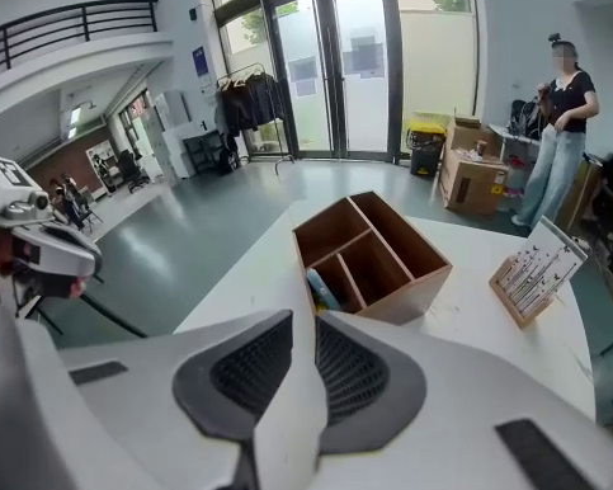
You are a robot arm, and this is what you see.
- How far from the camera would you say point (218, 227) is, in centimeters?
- 196.2 centimeters.
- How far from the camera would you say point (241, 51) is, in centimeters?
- 201.8 centimeters.
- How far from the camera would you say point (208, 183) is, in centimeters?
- 301.8 centimeters.
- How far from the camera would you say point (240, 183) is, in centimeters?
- 274.0 centimeters.
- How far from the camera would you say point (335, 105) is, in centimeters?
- 218.5 centimeters.
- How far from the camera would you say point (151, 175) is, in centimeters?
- 488.9 centimeters.
